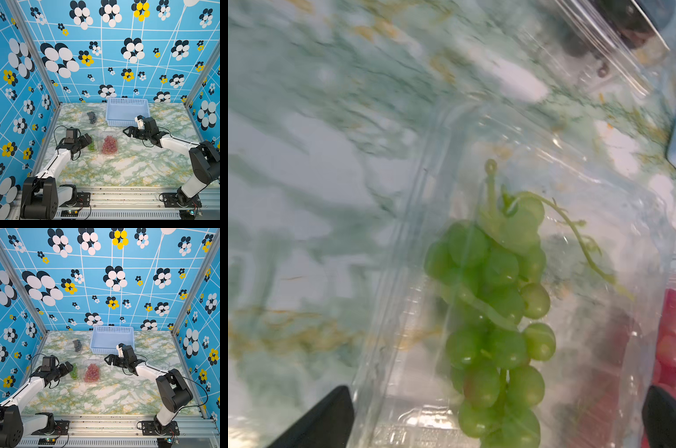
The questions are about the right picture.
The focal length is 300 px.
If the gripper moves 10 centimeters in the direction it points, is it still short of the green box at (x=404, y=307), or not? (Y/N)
N.
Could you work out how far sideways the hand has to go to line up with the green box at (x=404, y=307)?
Left 4.8 centimeters.
